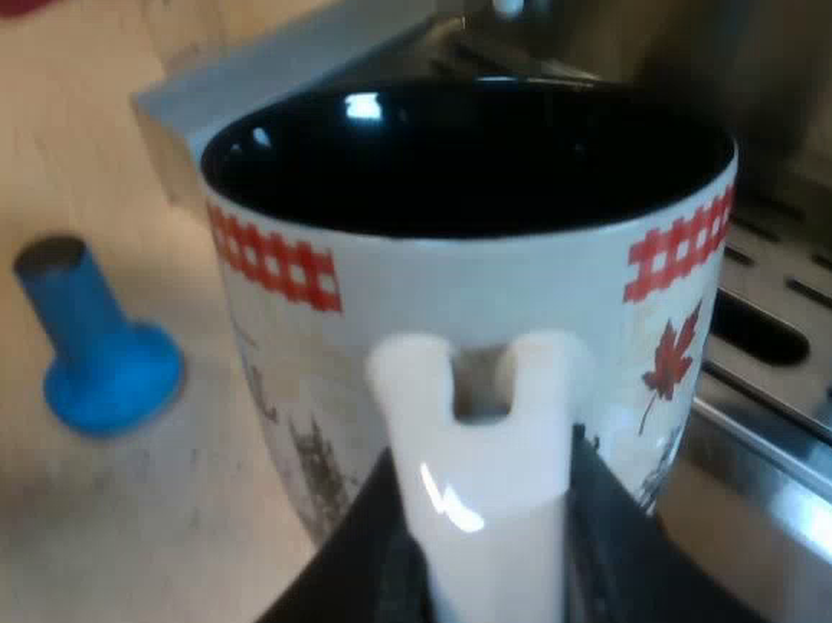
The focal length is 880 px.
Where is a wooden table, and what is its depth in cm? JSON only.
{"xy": [88, 182], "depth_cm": 47.3}
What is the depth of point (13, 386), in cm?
36.9
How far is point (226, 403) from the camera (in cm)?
35.6
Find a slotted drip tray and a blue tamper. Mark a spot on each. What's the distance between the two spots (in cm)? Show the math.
Slotted drip tray: at (808, 397), depth ≈ 30.9 cm
Blue tamper: at (95, 346), depth ≈ 32.7 cm
Offset in the image plane ≈ 25.7 cm
Depth offset = 32.7 - 30.9 = 1.8 cm
Straight-line distance = sqrt(offset in the image plane^2 + depth offset^2) = sqrt(25.7^2 + 1.8^2) = 25.8 cm
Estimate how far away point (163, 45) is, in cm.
47.3
